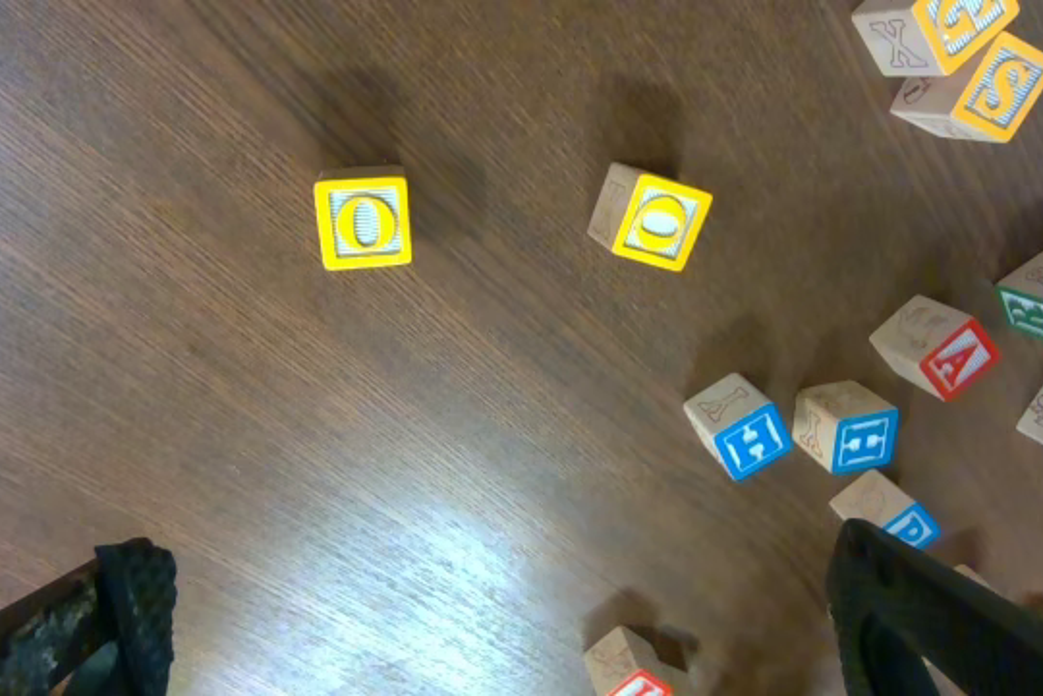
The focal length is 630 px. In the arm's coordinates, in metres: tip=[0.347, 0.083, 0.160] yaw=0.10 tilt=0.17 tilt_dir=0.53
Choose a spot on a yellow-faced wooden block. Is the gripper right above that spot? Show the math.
Yellow-faced wooden block: pixel (972, 105)
Going straight down, the gripper lands at: (415, 273)
Gap right in the image ≈ 0.201 m
Gap up in the image ≈ 0.066 m
Image right, in the arm's axes = (cos(yaw), sin(yaw)) = (cos(0.10), sin(0.10)) = (0.995, 0.100)
Image up, in the arm's axes = (-sin(yaw), cos(yaw)) = (-0.100, 0.995)
Move = gap right * image right + gap up * image up = 0.201 * (0.995, 0.100) + 0.066 * (-0.100, 0.995) = (0.193, 0.086) m
Goal = tip + move = (0.347, 0.083) + (0.193, 0.086) = (0.540, 0.169) m
Length of the move = sqrt(0.193^2 + 0.086^2) = 0.211 m
Lined up (within 0.02 m)? 0.211 >= 0.02, so no
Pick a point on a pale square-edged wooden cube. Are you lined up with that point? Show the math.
Pale square-edged wooden cube: pixel (933, 345)
Going straight down, the gripper lands at: (415, 273)
Gap right in the image ≈ 0.221 m
Gap up in the image ≈ -0.030 m
Image right, in the arm's axes = (cos(yaw), sin(yaw)) = (cos(0.10), sin(0.10)) = (0.995, 0.100)
Image up, in the arm's axes = (-sin(yaw), cos(yaw)) = (-0.100, 0.995)
Move = gap right * image right + gap up * image up = 0.221 * (0.995, 0.100) + (-0.030) * (-0.100, 0.995) = (0.223, -0.008) m
Goal = tip + move = (0.347, 0.083) + (0.223, -0.008) = (0.570, 0.075) m
Length of the move = sqrt(0.223^2 + (-0.008)^2) = 0.223 m
Lined up (within 0.02 m)? 0.223 >= 0.02, so no
